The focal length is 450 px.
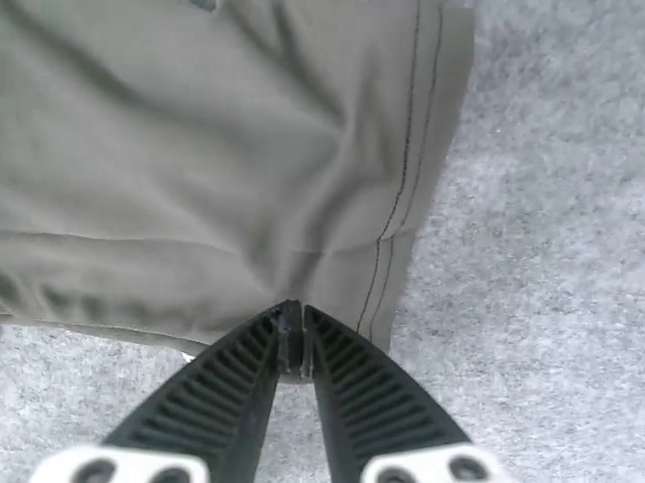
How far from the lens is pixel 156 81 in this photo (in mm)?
164

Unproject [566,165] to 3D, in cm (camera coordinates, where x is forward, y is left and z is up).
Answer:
(18.0, -9.3, 3.0)

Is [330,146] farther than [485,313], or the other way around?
[485,313]

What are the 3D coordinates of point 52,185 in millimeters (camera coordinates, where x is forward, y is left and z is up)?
(184, 112, 23)

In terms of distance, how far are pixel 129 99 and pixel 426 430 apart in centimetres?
15.2

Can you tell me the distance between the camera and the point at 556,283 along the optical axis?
8.06 inches

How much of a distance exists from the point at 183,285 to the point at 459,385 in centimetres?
14.5

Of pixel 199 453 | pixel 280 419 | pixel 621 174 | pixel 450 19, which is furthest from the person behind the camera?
pixel 280 419

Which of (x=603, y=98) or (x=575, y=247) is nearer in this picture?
(x=603, y=98)

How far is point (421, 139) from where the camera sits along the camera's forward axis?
170 mm

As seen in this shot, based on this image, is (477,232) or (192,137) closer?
(192,137)

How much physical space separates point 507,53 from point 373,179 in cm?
6.5

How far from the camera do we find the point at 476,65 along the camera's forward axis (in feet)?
0.541

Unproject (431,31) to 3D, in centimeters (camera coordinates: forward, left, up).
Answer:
(15.7, -3.4, 7.2)

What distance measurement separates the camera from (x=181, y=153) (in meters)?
0.170

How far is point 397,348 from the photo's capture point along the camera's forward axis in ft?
0.731

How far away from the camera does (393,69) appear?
0.158 meters

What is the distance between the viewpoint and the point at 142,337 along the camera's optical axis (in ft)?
0.672

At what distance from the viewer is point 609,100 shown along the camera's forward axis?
168mm

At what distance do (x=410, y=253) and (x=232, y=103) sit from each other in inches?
3.80

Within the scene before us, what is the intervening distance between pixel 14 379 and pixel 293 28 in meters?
0.231

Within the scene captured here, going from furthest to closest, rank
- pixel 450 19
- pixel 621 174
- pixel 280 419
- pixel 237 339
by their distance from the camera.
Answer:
pixel 280 419 > pixel 621 174 > pixel 450 19 > pixel 237 339

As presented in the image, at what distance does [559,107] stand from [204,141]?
5.21 inches
